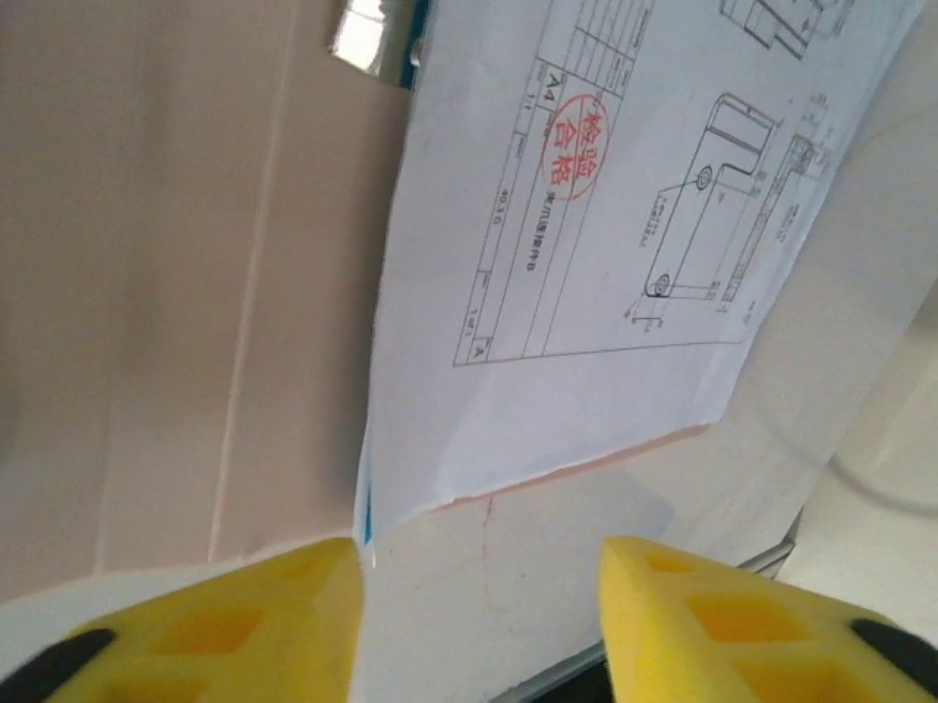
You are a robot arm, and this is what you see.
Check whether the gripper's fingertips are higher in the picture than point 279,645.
yes
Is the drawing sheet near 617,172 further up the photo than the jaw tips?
yes
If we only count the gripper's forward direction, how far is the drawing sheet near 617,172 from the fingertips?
9.6cm
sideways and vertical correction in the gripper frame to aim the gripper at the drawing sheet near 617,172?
right: 3.9cm; up: 4.8cm
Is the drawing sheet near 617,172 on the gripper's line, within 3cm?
no
